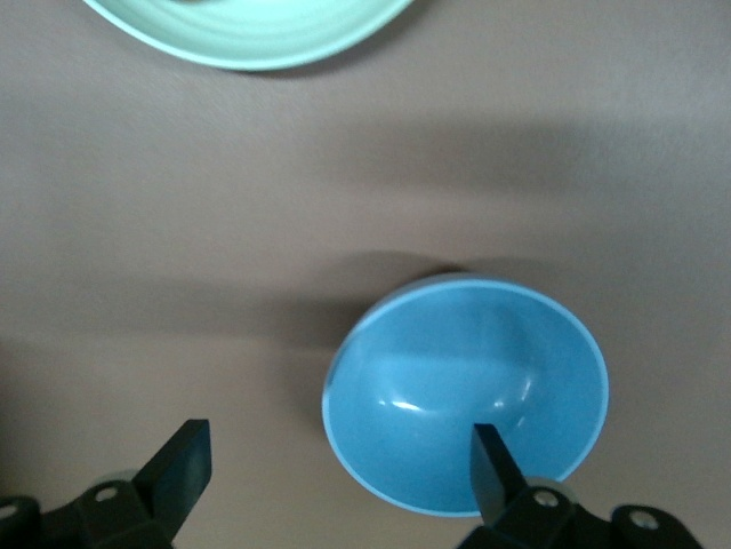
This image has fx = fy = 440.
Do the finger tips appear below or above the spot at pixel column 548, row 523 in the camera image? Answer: above
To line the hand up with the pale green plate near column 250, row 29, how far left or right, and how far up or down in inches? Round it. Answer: 2 left, 7 up
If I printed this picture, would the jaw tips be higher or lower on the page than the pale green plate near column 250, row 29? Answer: lower
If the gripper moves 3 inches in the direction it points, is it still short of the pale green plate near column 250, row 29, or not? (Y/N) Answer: N
